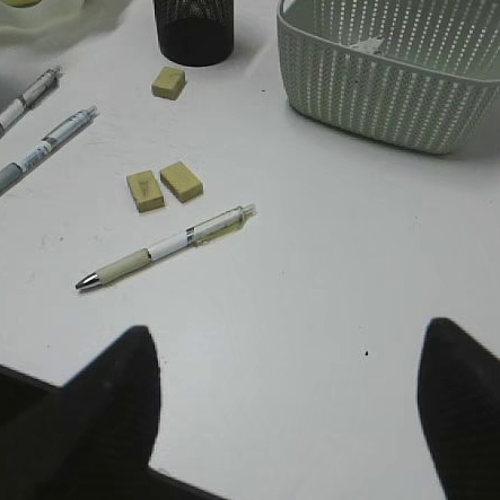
The basket at (406, 73) right of the gripper? yes
how much further does the gripper need to advance to be level with the yellow-brown eraser at (146, 192)
Report lengths in cm. 32.2
How far must the fingertips go to be at the pen at (231, 219)? Report lengths in cm. 32.5
What forward distance along the approach axis separates the fingertips from the basket at (406, 73)? Report lengths in cm. 35.4
